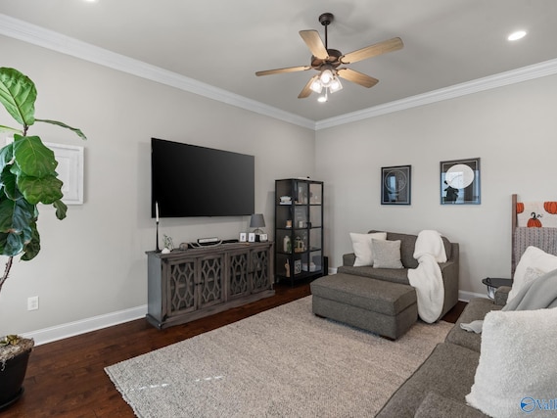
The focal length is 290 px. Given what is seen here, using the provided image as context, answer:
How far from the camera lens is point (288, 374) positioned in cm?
214

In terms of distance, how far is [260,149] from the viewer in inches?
176

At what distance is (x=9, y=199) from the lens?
165cm

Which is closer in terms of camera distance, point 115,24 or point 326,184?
point 115,24

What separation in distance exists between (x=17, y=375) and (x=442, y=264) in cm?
390

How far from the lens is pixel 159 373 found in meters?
2.12

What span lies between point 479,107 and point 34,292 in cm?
526

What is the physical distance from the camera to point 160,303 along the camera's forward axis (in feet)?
9.54

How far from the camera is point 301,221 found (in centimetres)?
468

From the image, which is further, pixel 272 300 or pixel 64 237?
pixel 272 300

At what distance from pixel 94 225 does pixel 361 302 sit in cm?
272

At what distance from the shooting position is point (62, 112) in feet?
8.60

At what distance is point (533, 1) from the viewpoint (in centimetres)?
226

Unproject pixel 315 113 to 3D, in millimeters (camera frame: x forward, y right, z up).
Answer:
(4851, 611, 1593)

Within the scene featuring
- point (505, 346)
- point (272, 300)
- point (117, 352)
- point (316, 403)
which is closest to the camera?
point (505, 346)

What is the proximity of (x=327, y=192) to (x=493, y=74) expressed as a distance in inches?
107

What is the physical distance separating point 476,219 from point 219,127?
139 inches

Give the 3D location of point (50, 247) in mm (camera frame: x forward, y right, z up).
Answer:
(2557, -2080, -348)

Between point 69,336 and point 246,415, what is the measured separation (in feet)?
6.64

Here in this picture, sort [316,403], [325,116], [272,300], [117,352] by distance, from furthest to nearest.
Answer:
[325,116] → [272,300] → [117,352] → [316,403]

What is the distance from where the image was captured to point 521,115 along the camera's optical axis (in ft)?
11.5

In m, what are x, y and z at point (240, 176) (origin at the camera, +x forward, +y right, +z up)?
(4.05, -0.54, 0.45)

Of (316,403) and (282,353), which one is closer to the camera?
(316,403)
